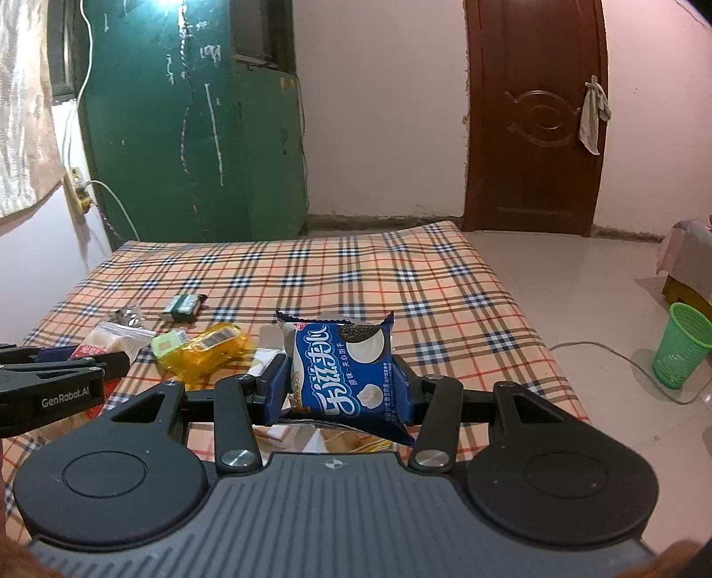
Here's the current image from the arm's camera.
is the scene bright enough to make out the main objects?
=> Yes, lit well enough
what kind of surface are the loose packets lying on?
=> They're on a flat surface covered with a plaid cloth.
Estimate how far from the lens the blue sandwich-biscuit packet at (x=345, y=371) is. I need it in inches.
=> 4.8 inches
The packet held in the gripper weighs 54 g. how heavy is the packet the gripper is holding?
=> 54 g
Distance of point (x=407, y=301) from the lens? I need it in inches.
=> 19.8 inches
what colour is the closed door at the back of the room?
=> The door is dark reddish-brown.
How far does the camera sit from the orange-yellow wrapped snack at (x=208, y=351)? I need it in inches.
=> 14.2 inches
